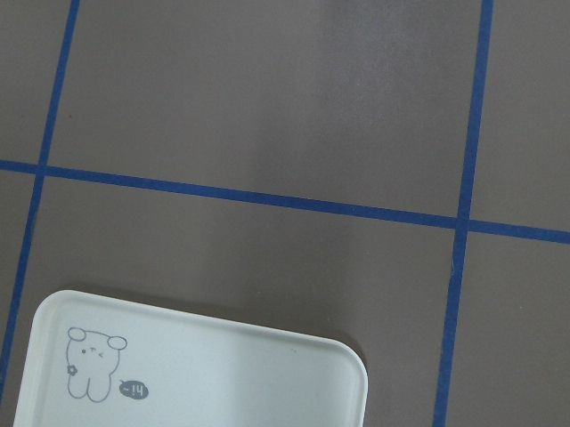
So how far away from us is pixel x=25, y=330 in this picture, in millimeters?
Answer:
398 millimetres
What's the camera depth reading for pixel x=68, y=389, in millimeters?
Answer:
384 millimetres
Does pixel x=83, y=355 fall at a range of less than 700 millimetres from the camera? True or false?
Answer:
True
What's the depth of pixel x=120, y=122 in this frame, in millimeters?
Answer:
403 millimetres
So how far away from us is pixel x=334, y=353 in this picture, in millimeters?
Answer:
355 millimetres
